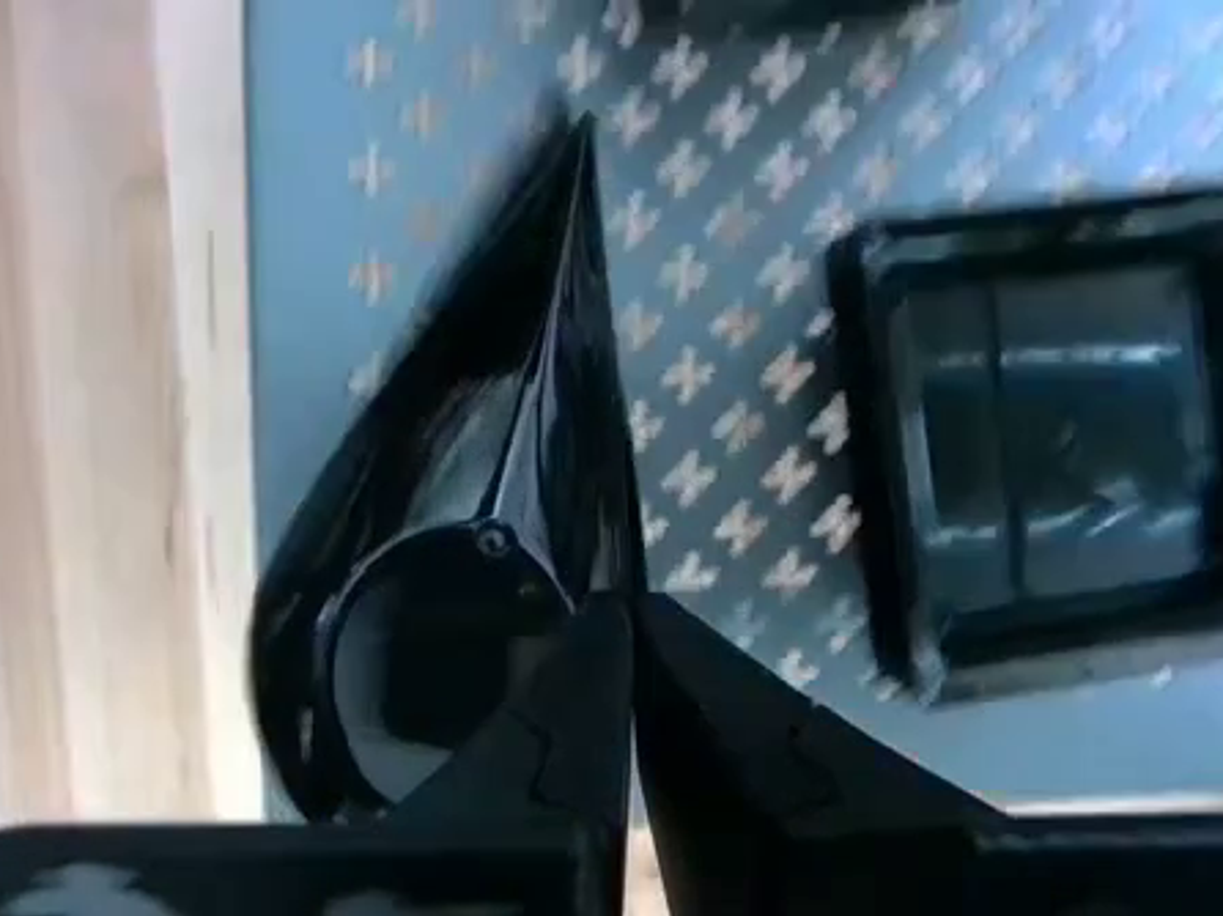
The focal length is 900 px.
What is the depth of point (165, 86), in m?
0.280
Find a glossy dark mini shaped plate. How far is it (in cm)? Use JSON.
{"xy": [1095, 448], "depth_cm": 12.7}
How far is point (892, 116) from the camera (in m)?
0.143
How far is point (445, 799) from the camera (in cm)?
6.2
